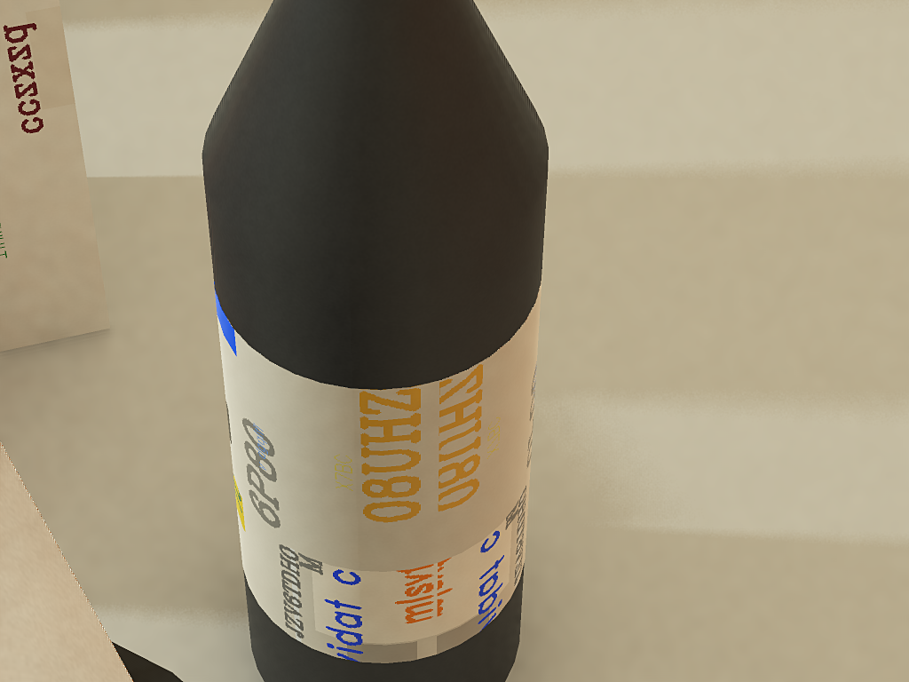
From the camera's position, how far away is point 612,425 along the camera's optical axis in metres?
0.68

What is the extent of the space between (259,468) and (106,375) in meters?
0.17

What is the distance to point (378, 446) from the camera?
51.3 centimetres

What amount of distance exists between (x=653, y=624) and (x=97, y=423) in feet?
0.59

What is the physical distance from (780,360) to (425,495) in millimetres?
206

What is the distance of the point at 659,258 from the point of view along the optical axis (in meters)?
0.73

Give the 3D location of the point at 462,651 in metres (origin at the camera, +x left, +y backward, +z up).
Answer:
(-0.002, -0.589, -0.081)

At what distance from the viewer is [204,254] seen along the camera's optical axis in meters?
0.73

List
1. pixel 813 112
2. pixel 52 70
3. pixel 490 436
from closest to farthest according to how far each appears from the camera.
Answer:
pixel 490 436
pixel 52 70
pixel 813 112

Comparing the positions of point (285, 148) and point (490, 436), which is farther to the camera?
point (490, 436)

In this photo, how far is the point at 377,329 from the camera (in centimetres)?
48.3

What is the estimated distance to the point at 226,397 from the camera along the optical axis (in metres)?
0.54

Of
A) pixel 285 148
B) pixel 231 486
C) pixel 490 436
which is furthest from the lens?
pixel 231 486

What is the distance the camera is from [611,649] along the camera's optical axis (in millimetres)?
632

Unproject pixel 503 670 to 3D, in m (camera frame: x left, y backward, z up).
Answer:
(-0.013, -0.618, -0.090)

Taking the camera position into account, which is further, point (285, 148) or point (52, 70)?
point (52, 70)

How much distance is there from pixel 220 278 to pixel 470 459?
7.4 cm

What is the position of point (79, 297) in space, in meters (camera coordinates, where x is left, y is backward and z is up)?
(0.115, -0.692, 0.013)

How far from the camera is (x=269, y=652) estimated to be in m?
0.60

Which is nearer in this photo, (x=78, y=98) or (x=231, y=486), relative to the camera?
(x=231, y=486)

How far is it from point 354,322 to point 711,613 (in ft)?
0.66

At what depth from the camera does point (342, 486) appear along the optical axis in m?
0.53

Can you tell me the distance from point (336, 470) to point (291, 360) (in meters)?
0.04
